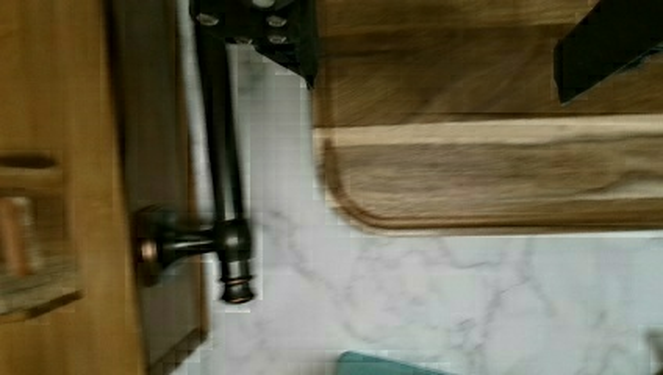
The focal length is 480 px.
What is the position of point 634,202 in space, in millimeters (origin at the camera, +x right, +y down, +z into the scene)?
(229, 15, 375)

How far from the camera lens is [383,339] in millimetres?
403

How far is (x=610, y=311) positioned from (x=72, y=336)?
1.284 ft

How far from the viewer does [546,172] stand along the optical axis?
1.237 ft

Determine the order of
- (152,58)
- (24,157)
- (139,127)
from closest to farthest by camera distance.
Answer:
(24,157) < (139,127) < (152,58)

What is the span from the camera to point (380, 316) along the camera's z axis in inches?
15.83

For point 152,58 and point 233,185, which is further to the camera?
point 152,58

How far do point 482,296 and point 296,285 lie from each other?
0.505 ft

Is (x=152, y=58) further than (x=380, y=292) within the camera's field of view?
No

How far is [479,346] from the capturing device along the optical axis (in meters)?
0.398

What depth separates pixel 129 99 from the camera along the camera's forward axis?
301 mm

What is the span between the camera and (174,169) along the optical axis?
37.0cm

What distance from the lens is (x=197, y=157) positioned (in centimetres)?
40.5

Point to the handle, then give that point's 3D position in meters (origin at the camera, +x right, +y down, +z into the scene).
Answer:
(222, 157), at (-0.077, -0.017, 0.321)

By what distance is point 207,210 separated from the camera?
0.407 metres

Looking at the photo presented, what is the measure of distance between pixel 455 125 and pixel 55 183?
0.909 feet

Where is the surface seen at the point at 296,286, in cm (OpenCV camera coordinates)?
(-3.6, 8.7, 40.5)

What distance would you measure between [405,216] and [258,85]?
0.534 ft
